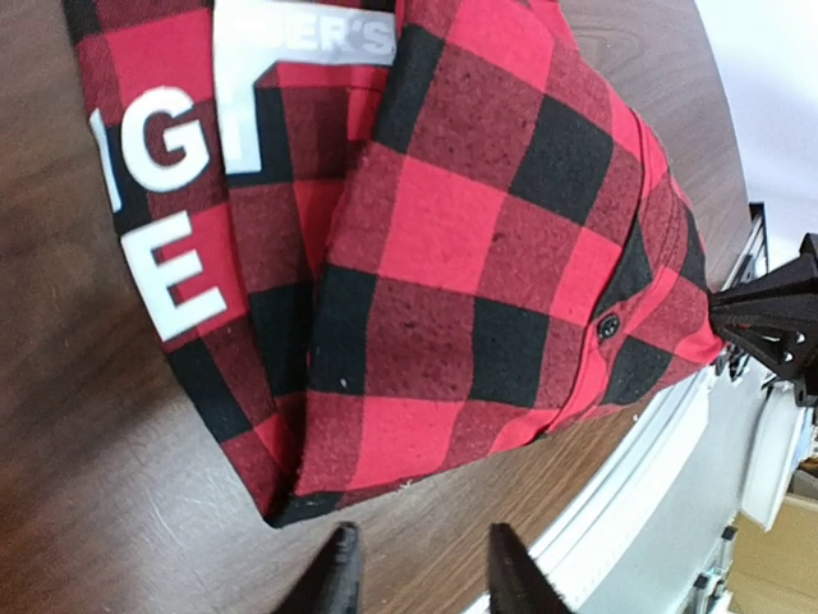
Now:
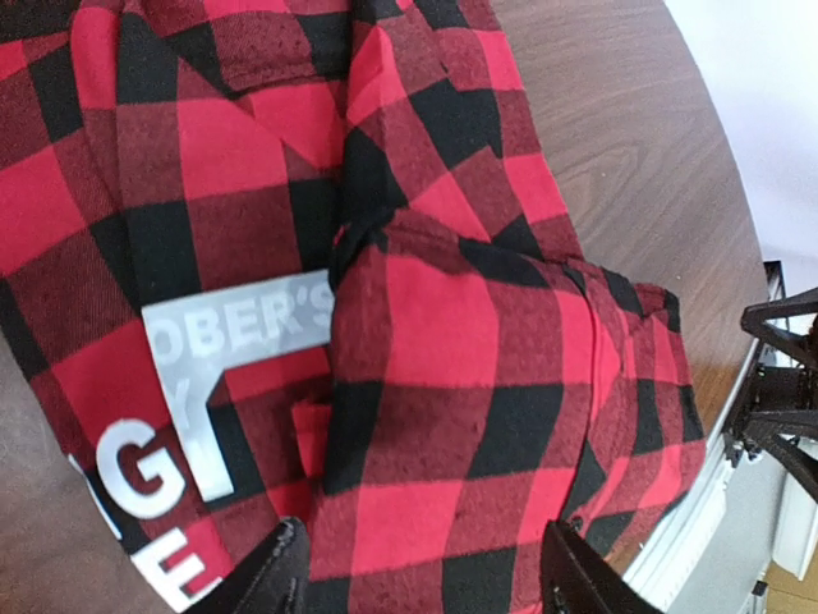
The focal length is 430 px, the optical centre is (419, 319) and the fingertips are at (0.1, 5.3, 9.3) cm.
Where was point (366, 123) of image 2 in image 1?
out of view
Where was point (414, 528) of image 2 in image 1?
[451, 237]
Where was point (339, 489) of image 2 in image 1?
[386, 141]
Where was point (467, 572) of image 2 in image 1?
[498, 327]
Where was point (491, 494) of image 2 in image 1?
[532, 229]
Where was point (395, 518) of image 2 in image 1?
[434, 212]
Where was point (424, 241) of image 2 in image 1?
out of view
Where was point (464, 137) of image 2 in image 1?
out of view
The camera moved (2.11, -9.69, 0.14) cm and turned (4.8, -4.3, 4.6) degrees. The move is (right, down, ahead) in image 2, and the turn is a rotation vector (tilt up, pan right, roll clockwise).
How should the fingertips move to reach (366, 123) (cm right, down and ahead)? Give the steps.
Match in image 1: out of view, so can't triangulate
Depth by eye ≈ 15.1 cm
Right of the camera ≈ -2.0 cm
Down from the camera ≈ -7.4 cm
Offset = (right, down, depth) - fingertips = (-2.0, -7.4, 15.1) - (0.1, 5.3, 9.3) = (-2.1, -12.7, 5.8) cm
Would the fingertips close on that exact spot? no
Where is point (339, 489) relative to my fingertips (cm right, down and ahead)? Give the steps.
Match in image 1: (386, 141)
Lens distortion: small
Corrected for the turn = (386, 141) rotated by (-4.8, 4.3, -4.6) degrees = (407, 184)
Parallax in y = 184 - 489 = -305 px
Pixels from centre = 184 - 319 = -135 px
Depth = (focal length × move down - pixels from centre × move ahead) / parallax = (430 × (-9.69) - (-135) × 0.14) / (-305) = (-4166.7 - (-18.9)) / (-305) = -4147.8 / (-305) = 13.6 cm
Right of the camera ≈ -2.7 cm
Down from the camera ≈ 5.7 cm
Offset = (right, down, depth) - fingertips = (-2.7, 5.7, 13.6) - (0.1, 5.3, 9.3) = (-2.8, 0.4, 4.3) cm
Would the fingertips close on that exact spot? no
